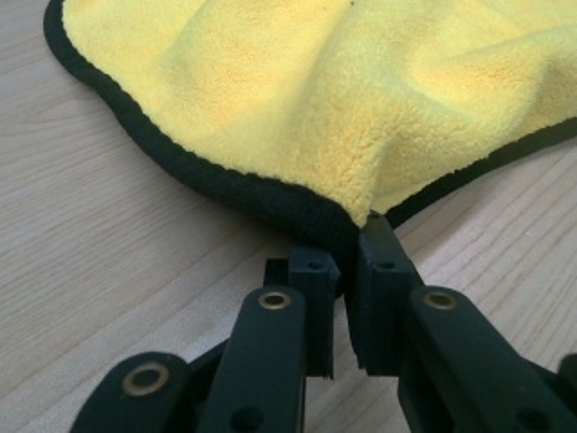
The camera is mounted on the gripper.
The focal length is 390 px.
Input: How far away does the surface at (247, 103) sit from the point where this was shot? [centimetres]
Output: About 15.5 cm.
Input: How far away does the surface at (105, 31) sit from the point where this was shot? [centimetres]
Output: About 18.6 cm.
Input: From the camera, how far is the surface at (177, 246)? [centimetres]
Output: About 13.6 cm.
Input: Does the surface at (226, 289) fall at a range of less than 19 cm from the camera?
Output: Yep.
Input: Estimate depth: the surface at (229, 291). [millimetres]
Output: About 127 mm.
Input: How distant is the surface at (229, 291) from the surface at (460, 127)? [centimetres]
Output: About 8.4 cm.
